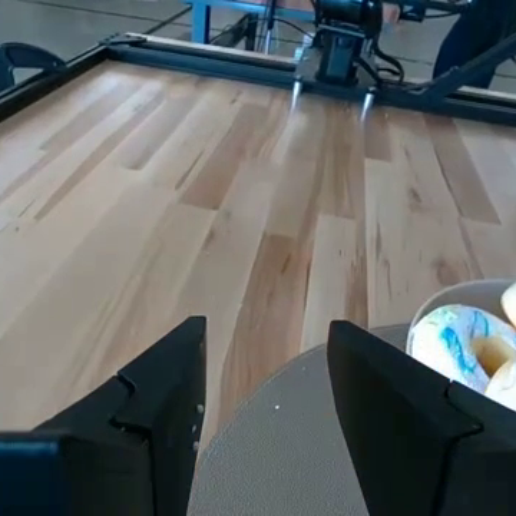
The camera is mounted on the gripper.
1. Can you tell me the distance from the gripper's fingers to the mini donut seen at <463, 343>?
Approximately 0.174 metres.
